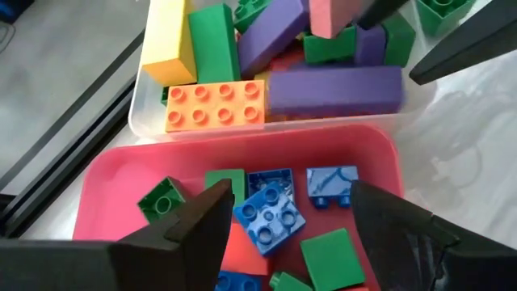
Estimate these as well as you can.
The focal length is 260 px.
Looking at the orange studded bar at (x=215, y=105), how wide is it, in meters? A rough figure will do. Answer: 0.03 m
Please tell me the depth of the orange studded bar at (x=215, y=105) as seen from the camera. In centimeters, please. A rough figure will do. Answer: 16 cm
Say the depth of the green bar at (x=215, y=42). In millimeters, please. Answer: 189 mm
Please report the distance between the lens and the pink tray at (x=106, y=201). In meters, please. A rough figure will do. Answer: 0.18 m
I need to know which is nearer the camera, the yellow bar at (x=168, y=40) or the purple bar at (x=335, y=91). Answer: the purple bar
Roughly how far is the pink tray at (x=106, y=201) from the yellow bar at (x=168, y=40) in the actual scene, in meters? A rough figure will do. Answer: 0.12 m
